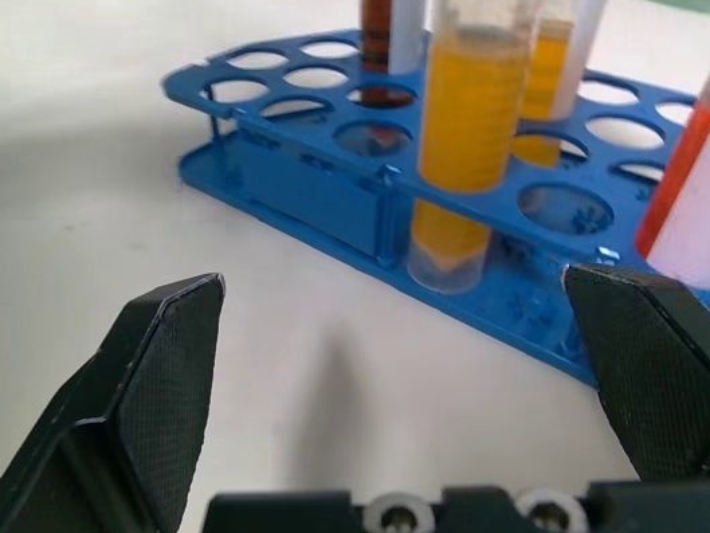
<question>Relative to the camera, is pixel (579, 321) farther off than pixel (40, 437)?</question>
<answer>yes</answer>
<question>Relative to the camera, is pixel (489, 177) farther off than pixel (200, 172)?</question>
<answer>no</answer>
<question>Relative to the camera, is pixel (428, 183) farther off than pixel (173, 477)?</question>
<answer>yes</answer>
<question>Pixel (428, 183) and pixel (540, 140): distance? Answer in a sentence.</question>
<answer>The straight-line distance between pixel (428, 183) and pixel (540, 140) is 60 millimetres.</answer>
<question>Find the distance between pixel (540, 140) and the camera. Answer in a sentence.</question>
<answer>The distance between the lens and pixel (540, 140) is 198 millimetres.</answer>
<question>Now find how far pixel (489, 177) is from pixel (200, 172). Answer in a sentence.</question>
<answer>Pixel (200, 172) and pixel (489, 177) are 134 millimetres apart.</answer>
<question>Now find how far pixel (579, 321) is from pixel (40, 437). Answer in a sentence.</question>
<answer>The real-world distance between pixel (40, 437) and pixel (579, 321) is approximately 89 millimetres.</answer>
